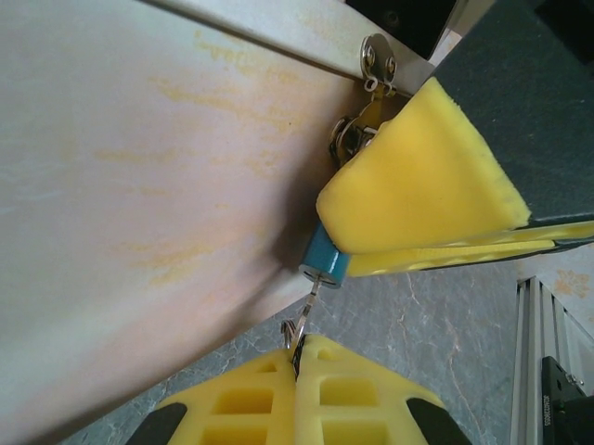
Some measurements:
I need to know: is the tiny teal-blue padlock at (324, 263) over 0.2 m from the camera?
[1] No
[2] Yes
[1]
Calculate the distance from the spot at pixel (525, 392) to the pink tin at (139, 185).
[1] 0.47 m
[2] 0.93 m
[1]
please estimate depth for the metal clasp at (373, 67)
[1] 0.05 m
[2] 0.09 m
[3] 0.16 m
[2]
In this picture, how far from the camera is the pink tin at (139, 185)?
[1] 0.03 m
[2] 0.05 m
[2]
